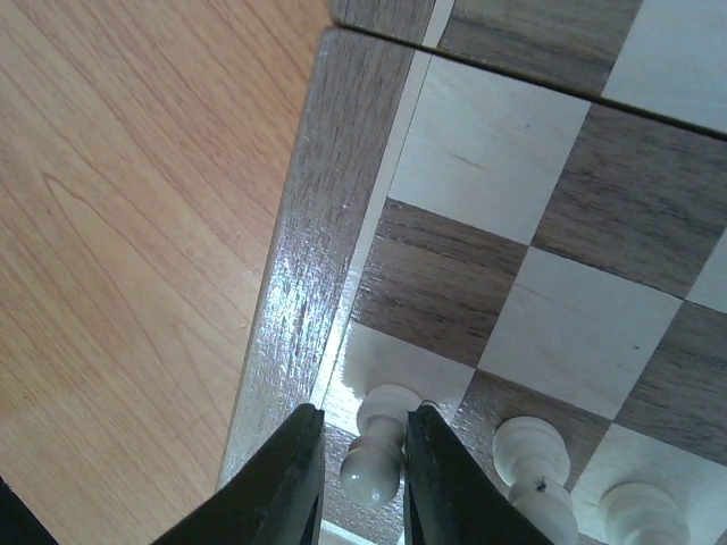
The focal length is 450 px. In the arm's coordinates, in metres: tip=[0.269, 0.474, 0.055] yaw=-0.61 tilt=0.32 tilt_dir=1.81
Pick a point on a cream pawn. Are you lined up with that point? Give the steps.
Cream pawn: pixel (374, 470)
Where the gripper would land: (369, 429)
Offset right in the picture ≈ 0.004 m
Offset up in the picture ≈ -0.001 m
Picture right, in the arm's axes = (cos(yaw), sin(yaw)) = (cos(-0.61), sin(-0.61)) = (0.820, -0.573)
Picture up, in the arm's axes = (-sin(yaw), cos(yaw)) = (0.573, 0.820)
Move = offset right × picture right + offset up × picture up = 0.004 × (0.820, -0.573) + (-0.001) × (0.573, 0.820) = (0.003, -0.003) m
Goal = tip + move = (0.269, 0.474) + (0.003, -0.003) = (0.272, 0.471) m
Length of the move = √(0.003² + (-0.003)²) = 0.004 m
Lined up (within 0.02 m)? 0.004 < 0.02, so yes
